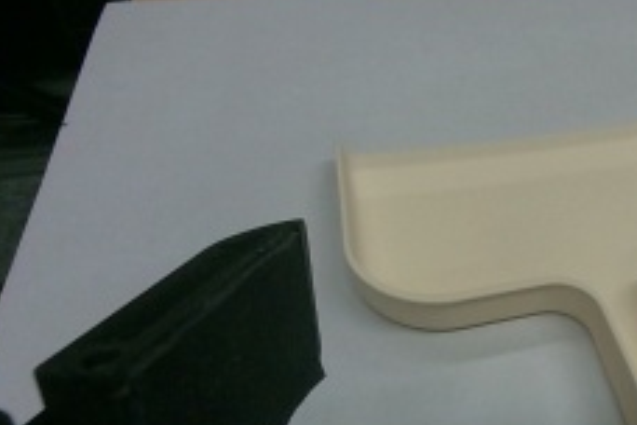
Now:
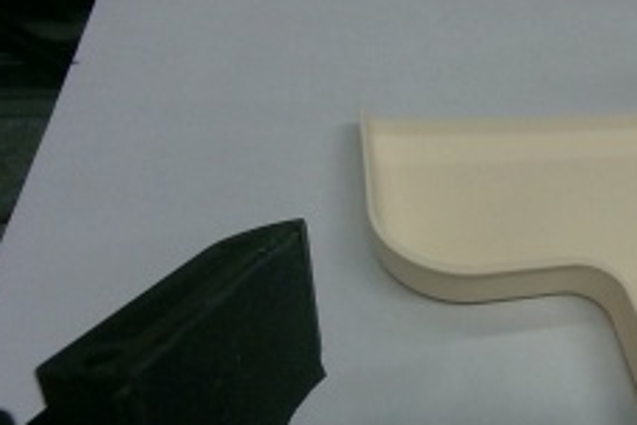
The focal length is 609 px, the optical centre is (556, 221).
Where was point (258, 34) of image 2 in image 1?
[240, 81]
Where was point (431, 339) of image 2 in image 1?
[413, 369]
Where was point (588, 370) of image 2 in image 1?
[569, 388]
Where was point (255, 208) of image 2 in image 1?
hidden
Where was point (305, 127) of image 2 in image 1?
[287, 168]
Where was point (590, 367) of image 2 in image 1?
[572, 384]
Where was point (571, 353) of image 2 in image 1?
[552, 372]
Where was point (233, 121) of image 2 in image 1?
[217, 168]
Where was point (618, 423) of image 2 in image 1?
out of view
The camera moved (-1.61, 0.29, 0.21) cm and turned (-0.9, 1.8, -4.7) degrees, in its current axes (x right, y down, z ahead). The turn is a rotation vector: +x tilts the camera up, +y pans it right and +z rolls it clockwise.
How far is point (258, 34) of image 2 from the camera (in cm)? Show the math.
In image 1: (240, 81)
Lens distortion: small
Without the rotation = (240, 81) rotated by (0.9, -1.8, 4.7) degrees = (227, 42)
Disparity in x = 227 − 258 = -31 px
Pixels from centre = 227 − 556 = -329 px
Depth = (focal length × move right − pixels from centre × move ahead) / disparity = (609 × (-1.61) − (-329) × 0.21) / (-31) = (-980.49 − (-69.09)) / (-31) = -911.4 / (-31) = 29.4 cm
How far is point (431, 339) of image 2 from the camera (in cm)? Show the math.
In image 1: (413, 369)
Lens distortion: small
Without the rotation = (413, 369) rotated by (0.9, -1.8, 4.7) degrees = (382, 347)
Disparity in x = 382 − 431 = -49 px
Pixels from centre = 382 − 556 = -174 px
Depth = (focal length × move right − pixels from centre × move ahead) / disparity = (609 × (-1.61) − (-174) × 0.21) / (-49) = (-980.49 − (-36.54)) / (-49) = -943.95 / (-49) = 19.3 cm
